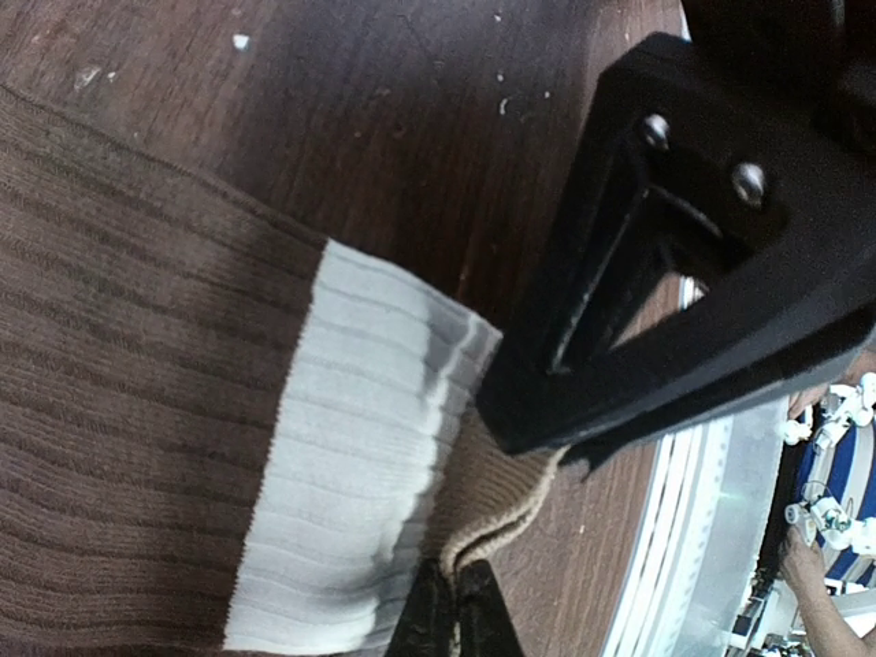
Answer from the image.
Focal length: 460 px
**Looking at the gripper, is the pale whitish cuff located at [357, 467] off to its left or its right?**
Going by the photo, left.

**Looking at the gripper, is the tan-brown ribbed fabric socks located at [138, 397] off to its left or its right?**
Going by the photo, left.

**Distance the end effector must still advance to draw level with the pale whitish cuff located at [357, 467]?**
Approximately 5 millimetres.

